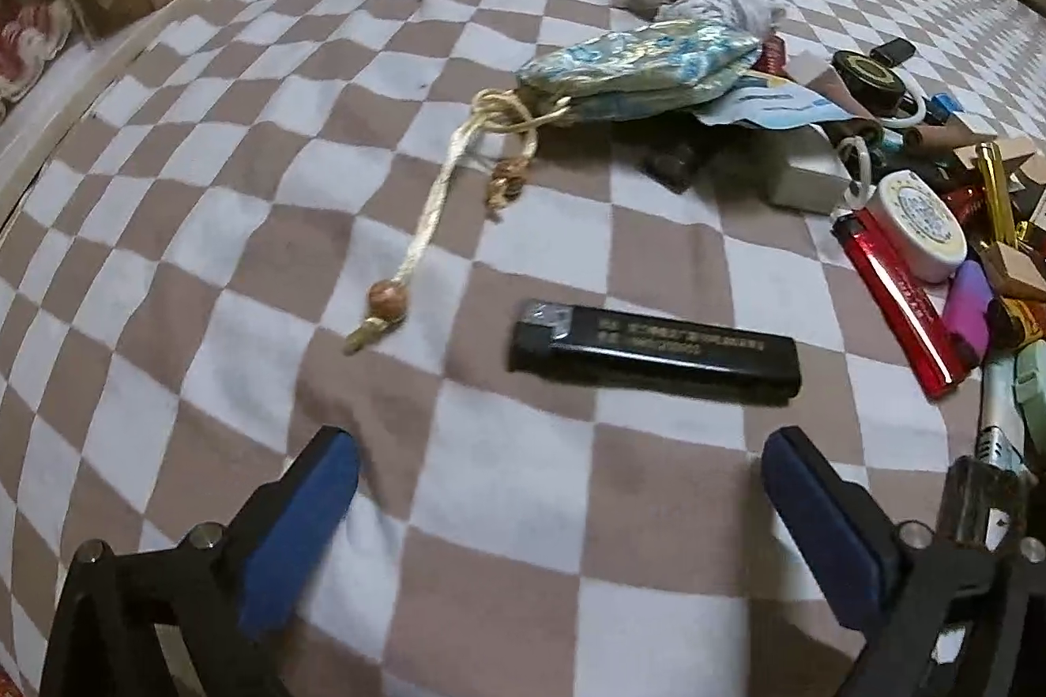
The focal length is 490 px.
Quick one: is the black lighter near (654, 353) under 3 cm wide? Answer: Yep
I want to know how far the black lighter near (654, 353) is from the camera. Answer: 12.1 cm
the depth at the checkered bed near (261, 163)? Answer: 16.1 cm
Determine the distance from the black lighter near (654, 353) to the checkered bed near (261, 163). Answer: 16.0 cm
